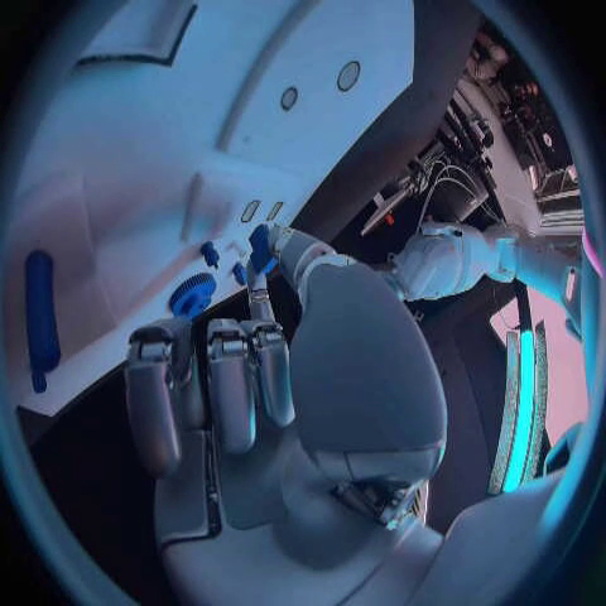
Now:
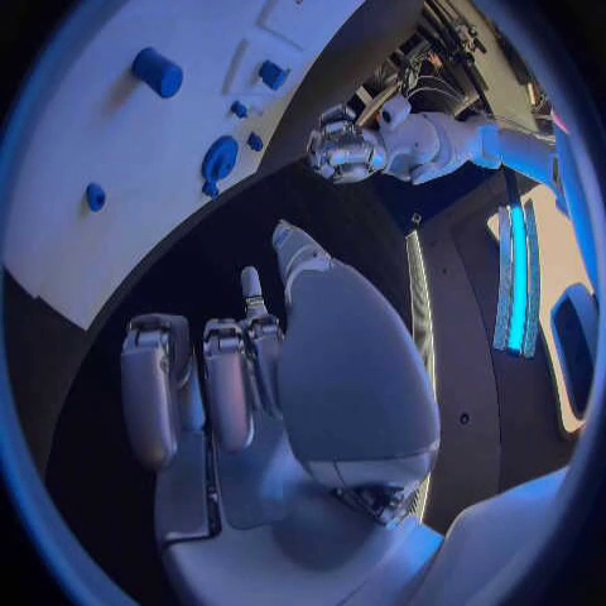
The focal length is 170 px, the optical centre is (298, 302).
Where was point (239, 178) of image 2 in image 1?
[225, 296]
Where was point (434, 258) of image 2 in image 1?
[435, 358]
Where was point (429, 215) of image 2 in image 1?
[432, 312]
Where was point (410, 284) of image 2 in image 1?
hidden
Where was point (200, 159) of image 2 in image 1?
[165, 299]
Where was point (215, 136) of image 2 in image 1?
[182, 278]
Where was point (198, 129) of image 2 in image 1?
[155, 279]
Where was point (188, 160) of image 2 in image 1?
[149, 304]
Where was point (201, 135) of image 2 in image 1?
[161, 282]
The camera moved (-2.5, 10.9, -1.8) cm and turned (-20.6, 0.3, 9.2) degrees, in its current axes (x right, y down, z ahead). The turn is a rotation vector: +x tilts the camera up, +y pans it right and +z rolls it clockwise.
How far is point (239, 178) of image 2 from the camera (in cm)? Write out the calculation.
In image 1: (225, 296)
Lens distortion: too large to triangulate
Depth by eye ≈ 29.8 cm
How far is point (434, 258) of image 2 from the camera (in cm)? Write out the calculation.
In image 1: (435, 358)
Lens distortion: too large to triangulate
Depth by eye ≈ 161.5 cm
